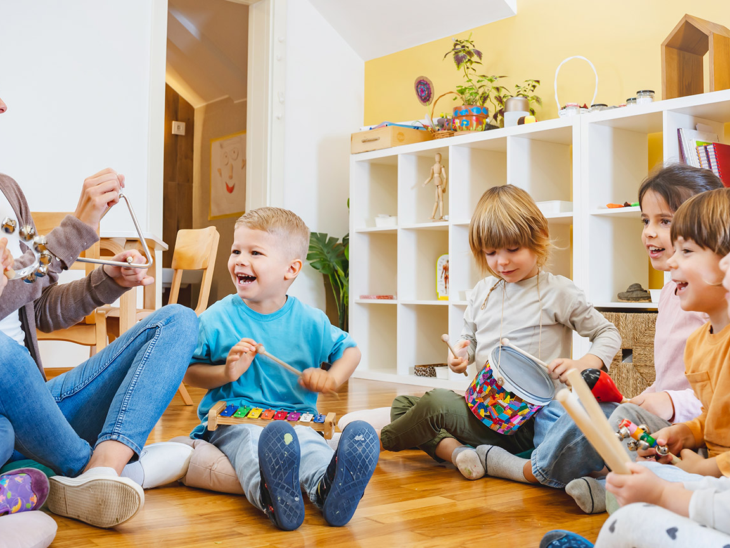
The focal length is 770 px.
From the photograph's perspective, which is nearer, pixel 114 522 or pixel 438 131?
pixel 114 522

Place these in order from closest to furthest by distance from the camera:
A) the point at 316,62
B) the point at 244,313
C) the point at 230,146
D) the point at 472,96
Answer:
the point at 244,313, the point at 472,96, the point at 316,62, the point at 230,146

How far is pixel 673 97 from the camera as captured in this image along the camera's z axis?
3.00 m

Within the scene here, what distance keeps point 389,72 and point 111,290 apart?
11.6ft

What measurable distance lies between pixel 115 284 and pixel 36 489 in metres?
0.43

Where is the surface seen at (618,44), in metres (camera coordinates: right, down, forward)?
(1.14, -1.03, 3.50)

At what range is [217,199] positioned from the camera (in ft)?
19.1

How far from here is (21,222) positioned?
1.53m

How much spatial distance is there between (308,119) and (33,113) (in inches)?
61.2

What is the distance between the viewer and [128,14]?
13.5 ft

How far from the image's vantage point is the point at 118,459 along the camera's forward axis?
1287 mm

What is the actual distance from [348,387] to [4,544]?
2563mm

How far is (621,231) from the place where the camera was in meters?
3.25

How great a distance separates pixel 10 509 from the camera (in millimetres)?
1157

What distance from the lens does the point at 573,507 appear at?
57.3 inches

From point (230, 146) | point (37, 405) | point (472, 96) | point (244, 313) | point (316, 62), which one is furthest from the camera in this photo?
point (230, 146)

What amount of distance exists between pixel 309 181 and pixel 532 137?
1581 millimetres

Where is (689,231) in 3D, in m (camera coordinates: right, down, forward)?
(0.53, -0.07, 1.27)

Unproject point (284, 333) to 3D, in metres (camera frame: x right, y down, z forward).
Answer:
(-0.18, 0.13, 1.70)

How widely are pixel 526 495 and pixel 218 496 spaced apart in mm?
613

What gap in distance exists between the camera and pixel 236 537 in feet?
4.02

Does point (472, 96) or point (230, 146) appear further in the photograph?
point (230, 146)

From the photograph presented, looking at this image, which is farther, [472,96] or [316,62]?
[316,62]
